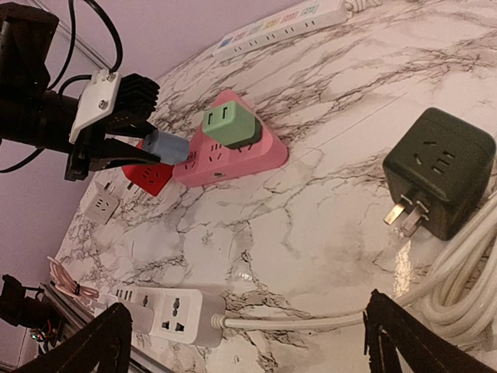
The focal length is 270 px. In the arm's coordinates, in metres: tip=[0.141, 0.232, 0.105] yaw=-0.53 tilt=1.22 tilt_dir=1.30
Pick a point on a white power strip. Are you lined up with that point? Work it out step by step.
White power strip: pixel (309, 15)
Spot straight below the gripper: (330, 336)
Gap right in the image: about 0.086 m, ignoring height (the point only appears left of the landing spot because of the viewpoint)
Gap up in the image: about 0.434 m
Image right, in the arm's axes = (cos(yaw), sin(yaw)) = (cos(-0.53), sin(-0.53)) = (0.863, -0.506)
Image up, in the arm's axes = (-sin(yaw), cos(yaw)) = (0.506, 0.863)
Move = gap right * image right + gap up * image up = 0.086 * (0.863, -0.506) + 0.434 * (0.506, 0.863) = (0.294, 0.331) m
New position = tip + move = (0.141, 0.232) + (0.294, 0.331) = (0.435, 0.563) m
Length of the move = sqrt(0.294^2 + 0.331^2) = 0.443 m
Lined up (within 0.02 m)? 0.443 >= 0.02, so no
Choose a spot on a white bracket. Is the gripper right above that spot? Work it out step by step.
White bracket: pixel (97, 100)
Spot straight below the gripper: (330, 336)
Gap right in the image: about -0.089 m
Gap up in the image: about 0.147 m
Image right, in the arm's axes = (cos(yaw), sin(yaw)) = (cos(-0.53), sin(-0.53)) = (0.863, -0.506)
Image up, in the arm's axes = (-sin(yaw), cos(yaw)) = (0.506, 0.863)
Move = gap right * image right + gap up * image up = -0.089 * (0.863, -0.506) + 0.147 * (0.506, 0.863) = (-0.002, 0.172) m
New position = tip + move = (0.141, 0.232) + (-0.002, 0.172) = (0.139, 0.404) m
Length of the move = sqrt((-0.002)^2 + 0.172^2) = 0.172 m
Lined up (within 0.02 m)? 0.172 >= 0.02, so no
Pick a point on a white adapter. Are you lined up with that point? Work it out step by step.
White adapter: pixel (99, 203)
Spot straight below the gripper: (330, 336)
Gap right in the image: about -0.367 m
Gap up in the image: about 0.237 m
Image right, in the arm's axes = (cos(yaw), sin(yaw)) = (cos(-0.53), sin(-0.53)) = (0.863, -0.506)
Image up, in the arm's axes = (-sin(yaw), cos(yaw)) = (0.506, 0.863)
Move = gap right * image right + gap up * image up = -0.367 * (0.863, -0.506) + 0.237 * (0.506, 0.863) = (-0.197, 0.390) m
New position = tip + move = (0.141, 0.232) + (-0.197, 0.390) = (-0.056, 0.622) m
Length of the move = sqrt((-0.197)^2 + 0.390^2) = 0.437 m
Lined up (within 0.02 m)? 0.437 >= 0.02, so no
